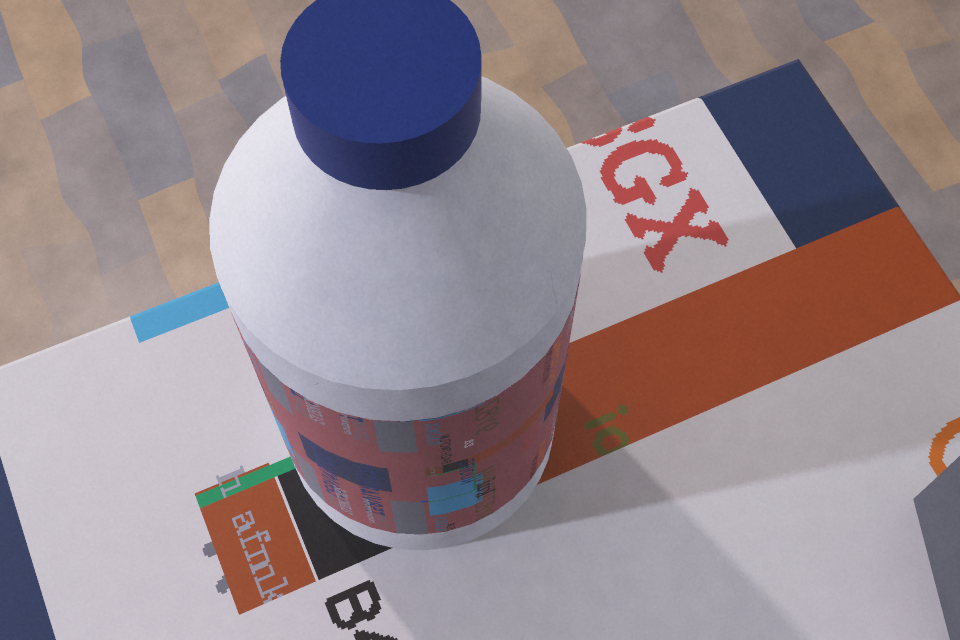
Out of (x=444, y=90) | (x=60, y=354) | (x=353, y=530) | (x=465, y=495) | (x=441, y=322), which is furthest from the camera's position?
(x=60, y=354)

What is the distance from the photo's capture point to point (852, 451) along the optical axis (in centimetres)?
32.2

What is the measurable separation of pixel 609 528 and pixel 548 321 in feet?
0.36

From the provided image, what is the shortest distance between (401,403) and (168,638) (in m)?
0.12

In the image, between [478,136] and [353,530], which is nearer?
[478,136]

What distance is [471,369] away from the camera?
21.5 centimetres

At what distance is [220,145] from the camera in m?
1.18

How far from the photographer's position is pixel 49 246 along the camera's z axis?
1.13 m

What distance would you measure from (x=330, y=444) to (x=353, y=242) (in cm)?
6.2

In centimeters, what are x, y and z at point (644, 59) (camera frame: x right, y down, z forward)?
(16.1, -25.5, 122.2)

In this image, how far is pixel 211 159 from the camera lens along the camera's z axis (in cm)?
117.2

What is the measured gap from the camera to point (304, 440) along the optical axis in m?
0.26

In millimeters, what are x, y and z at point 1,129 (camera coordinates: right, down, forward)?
(-454, -181, 1185)

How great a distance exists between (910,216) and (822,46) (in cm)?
20.1

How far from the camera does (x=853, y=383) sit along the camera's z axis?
1.082ft

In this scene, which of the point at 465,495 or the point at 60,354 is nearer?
the point at 465,495

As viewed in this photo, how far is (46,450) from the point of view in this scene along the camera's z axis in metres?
0.32
